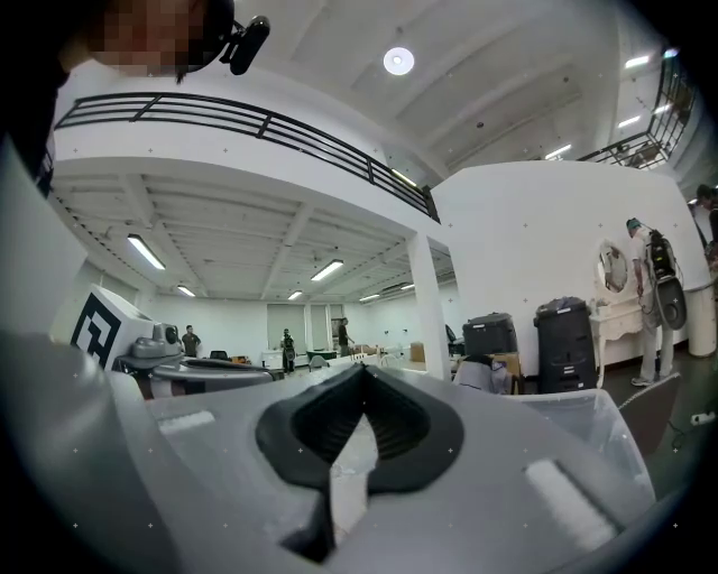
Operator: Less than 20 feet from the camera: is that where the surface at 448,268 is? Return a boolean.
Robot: True
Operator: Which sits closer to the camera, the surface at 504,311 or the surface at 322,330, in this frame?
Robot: The surface at 504,311.
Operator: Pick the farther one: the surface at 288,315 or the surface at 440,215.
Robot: The surface at 288,315.
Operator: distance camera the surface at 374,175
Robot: Approximately 7.4 feet.
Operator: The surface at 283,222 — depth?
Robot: Approximately 6.7 feet.
